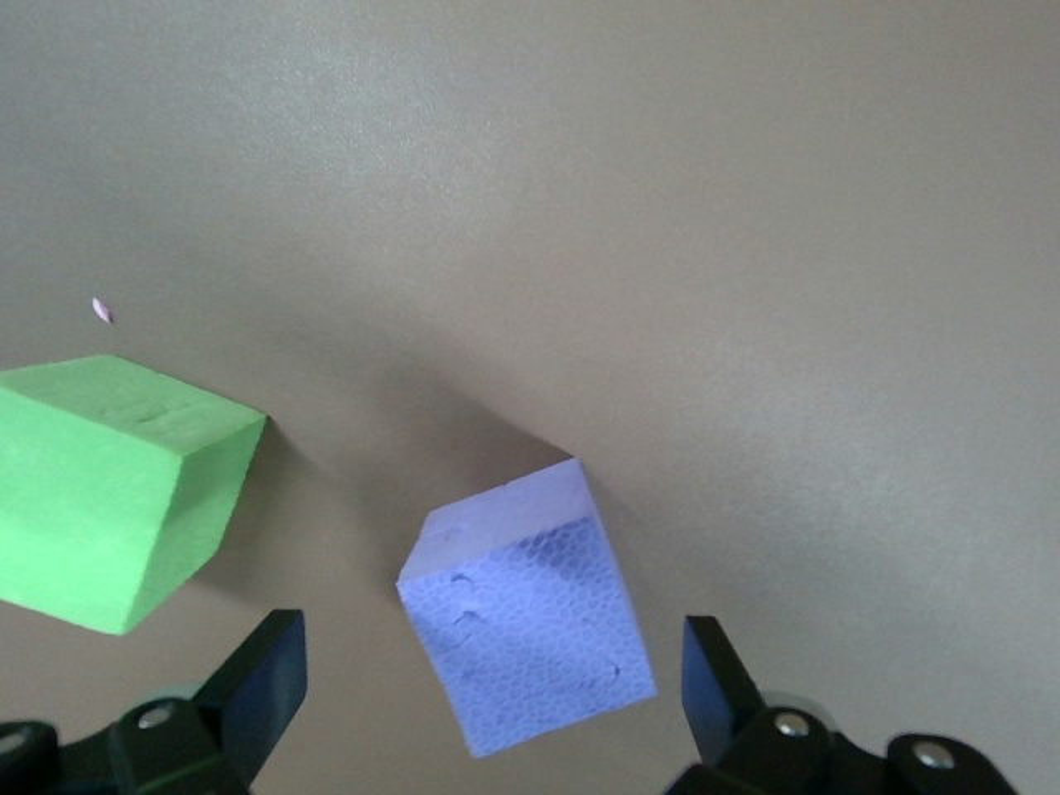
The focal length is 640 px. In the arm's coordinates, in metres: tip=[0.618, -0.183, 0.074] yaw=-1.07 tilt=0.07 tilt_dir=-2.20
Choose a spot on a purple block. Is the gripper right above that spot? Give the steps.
Purple block: pixel (509, 583)
Spot straight below the gripper: (496, 623)
Gap right in the picture ≈ 0.004 m
Gap up in the picture ≈ 0.011 m
Picture right, in the arm's axes = (cos(yaw), sin(yaw)) = (cos(-1.07), sin(-1.07)) = (0.480, -0.877)
Picture up, in the arm's axes = (-sin(yaw), cos(yaw)) = (0.877, 0.480)
Move = gap right × picture right + gap up × picture up = 0.004 × (0.480, -0.877) + 0.011 × (0.877, 0.480) = (0.012, 0.002) m
Target = tip + move = (0.618, -0.183) + (0.012, 0.002) = (0.630, -0.181) m
Length of the move = √(0.012² + 0.002²) = 0.012 m
Lined up (within 0.02 m)? 0.012 < 0.02, so yes
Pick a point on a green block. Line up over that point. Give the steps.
Green block: pixel (123, 459)
Spot straight below the gripper: (496, 623)
Gap right in the picture ≈ -0.098 m
Gap up in the picture ≈ 0.047 m
Picture right, in the arm's axes = (cos(yaw), sin(yaw)) = (cos(-1.07), sin(-1.07)) = (0.480, -0.877)
Picture up, in the arm's axes = (-sin(yaw), cos(yaw)) = (0.877, 0.480)
Move = gap right × picture right + gap up × picture up = -0.098 × (0.480, -0.877) + 0.047 × (0.877, 0.480) = (-0.006, 0.109) m
Target = tip + move = (0.618, -0.183) + (-0.006, 0.109) = (0.612, -0.074) m
Length of the move = √((-0.006)² + 0.109²) = 0.109 m
Lined up before the move (within 0.02 m)? 0.109 ≥ 0.02, so no
